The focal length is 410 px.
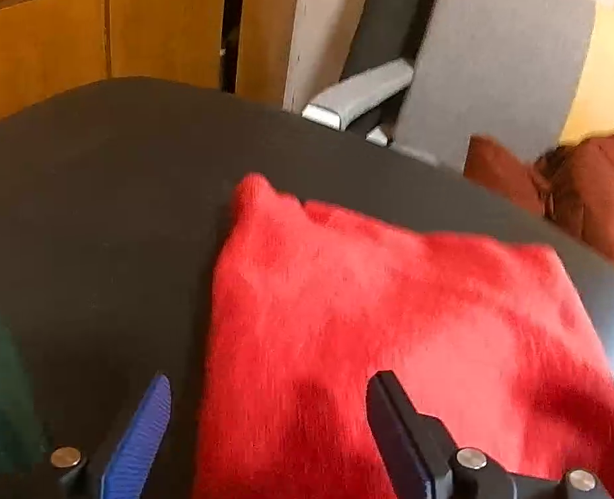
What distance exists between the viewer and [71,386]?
180mm

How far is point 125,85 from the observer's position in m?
0.522

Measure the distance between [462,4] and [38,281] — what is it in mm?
1023

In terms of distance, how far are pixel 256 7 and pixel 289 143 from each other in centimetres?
86.0

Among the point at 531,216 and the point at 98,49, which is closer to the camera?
the point at 531,216

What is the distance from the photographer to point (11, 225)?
26.3cm

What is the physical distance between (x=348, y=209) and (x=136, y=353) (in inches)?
8.55

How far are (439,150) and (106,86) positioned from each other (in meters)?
0.767

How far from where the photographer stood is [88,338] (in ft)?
0.677

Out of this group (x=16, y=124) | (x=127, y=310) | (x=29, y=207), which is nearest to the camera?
(x=127, y=310)

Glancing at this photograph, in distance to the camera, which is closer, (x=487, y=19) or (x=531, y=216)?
(x=531, y=216)

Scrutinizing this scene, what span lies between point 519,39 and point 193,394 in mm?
991

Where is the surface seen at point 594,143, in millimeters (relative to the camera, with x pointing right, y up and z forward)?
(550, 204, 613)

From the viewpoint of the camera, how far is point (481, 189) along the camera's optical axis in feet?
1.442

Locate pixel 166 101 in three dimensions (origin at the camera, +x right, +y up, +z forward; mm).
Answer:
(-180, 196, 486)

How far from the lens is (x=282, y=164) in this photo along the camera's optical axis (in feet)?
1.292

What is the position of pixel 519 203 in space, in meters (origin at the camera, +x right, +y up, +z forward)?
(0.396, 0.088, 0.681)

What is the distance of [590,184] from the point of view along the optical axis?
1.920 ft

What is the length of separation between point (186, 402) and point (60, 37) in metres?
0.713

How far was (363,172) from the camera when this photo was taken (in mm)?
412

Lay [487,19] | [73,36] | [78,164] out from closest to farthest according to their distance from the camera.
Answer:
[78,164]
[73,36]
[487,19]

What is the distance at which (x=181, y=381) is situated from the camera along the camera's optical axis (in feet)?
0.652

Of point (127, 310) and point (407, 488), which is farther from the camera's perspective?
point (127, 310)
